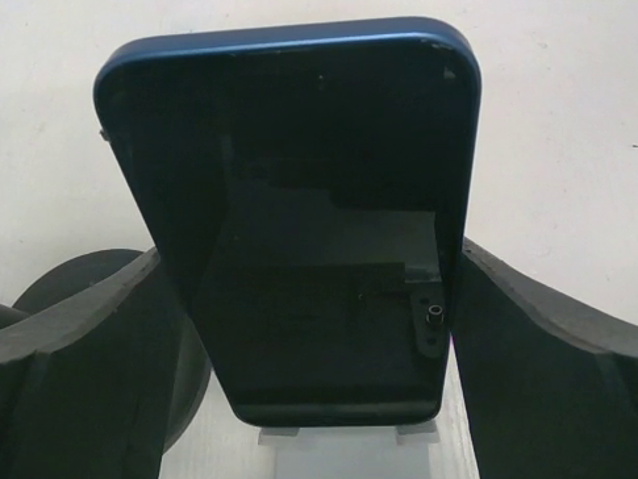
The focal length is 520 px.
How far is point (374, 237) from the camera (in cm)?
11.6
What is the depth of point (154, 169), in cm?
10.4
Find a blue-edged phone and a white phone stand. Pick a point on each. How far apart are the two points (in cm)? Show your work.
Blue-edged phone: pixel (308, 167), depth ~ 10.3 cm
White phone stand: pixel (347, 458), depth ~ 22.6 cm
Gap across the image ~ 12.5 cm
Depth gap = 22.6 - 10.3 = 12.3 cm
Straight-line distance = sqrt(gap across the image**2 + depth gap**2) = sqrt(12.5**2 + 12.3**2) = 17.5 cm
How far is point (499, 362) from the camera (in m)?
0.101
